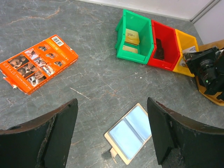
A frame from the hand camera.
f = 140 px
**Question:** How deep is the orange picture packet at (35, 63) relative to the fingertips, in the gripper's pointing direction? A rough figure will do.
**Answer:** 20 cm

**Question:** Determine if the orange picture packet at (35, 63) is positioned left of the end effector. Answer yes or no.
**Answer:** yes

